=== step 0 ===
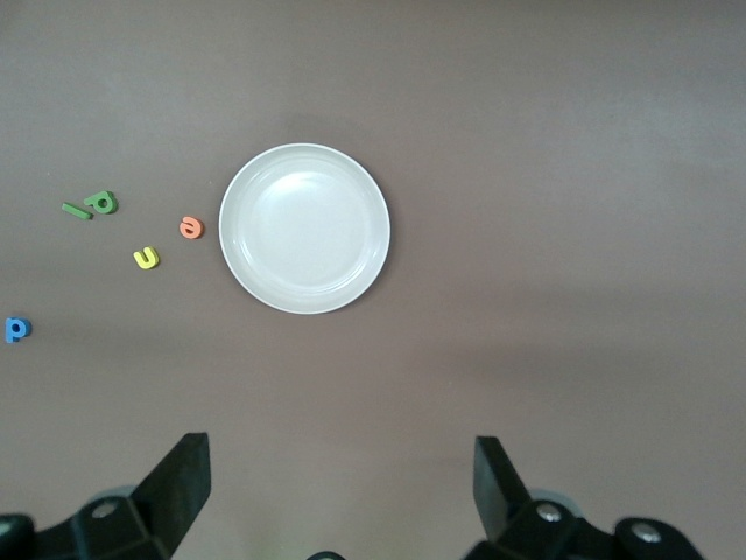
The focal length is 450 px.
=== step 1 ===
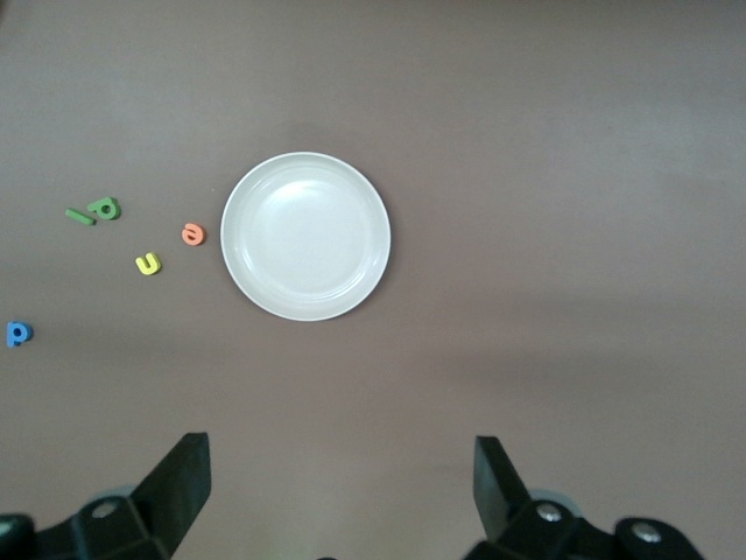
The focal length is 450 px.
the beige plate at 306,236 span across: 20 cm
